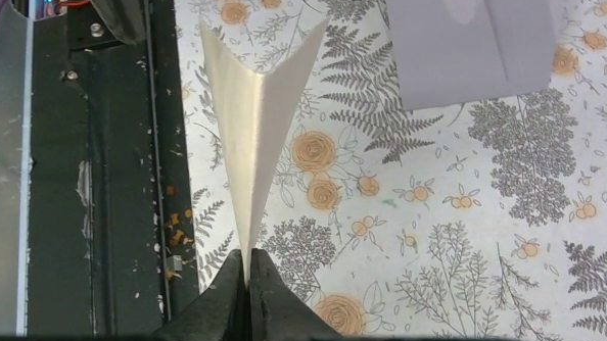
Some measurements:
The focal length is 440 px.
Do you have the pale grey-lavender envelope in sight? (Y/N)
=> Y.
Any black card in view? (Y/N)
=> N.
